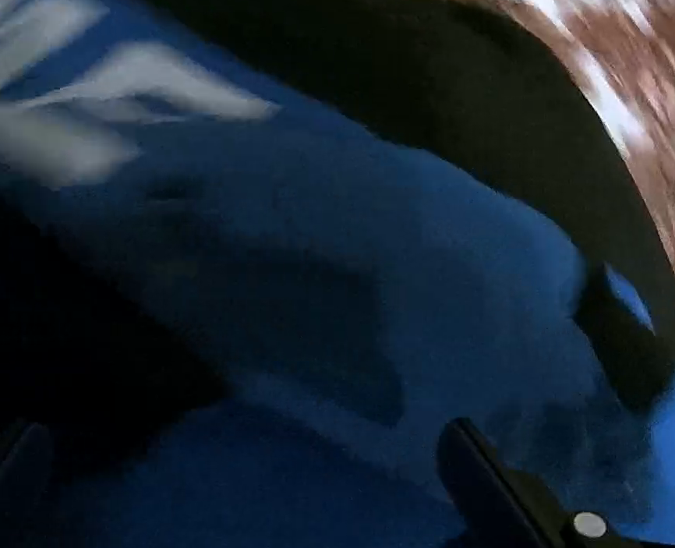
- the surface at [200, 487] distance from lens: 13cm
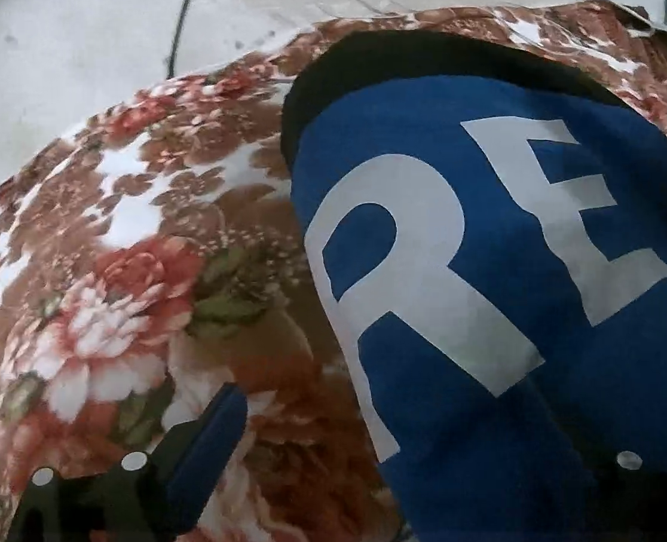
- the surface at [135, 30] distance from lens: 50cm
